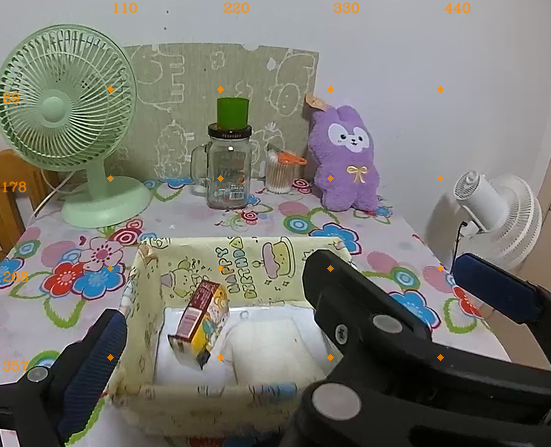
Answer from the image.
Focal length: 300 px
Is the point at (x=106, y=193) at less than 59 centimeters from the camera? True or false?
True
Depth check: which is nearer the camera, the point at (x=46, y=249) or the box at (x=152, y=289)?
The box at (x=152, y=289)
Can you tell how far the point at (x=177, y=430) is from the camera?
16.9 centimeters
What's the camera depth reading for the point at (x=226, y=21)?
46.2 centimeters
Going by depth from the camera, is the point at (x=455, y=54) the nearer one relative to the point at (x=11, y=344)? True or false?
False
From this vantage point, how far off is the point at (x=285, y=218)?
50.9 centimeters
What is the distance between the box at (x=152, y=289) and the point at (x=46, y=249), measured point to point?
25.6 centimeters
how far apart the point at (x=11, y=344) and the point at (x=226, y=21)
60.6 centimeters
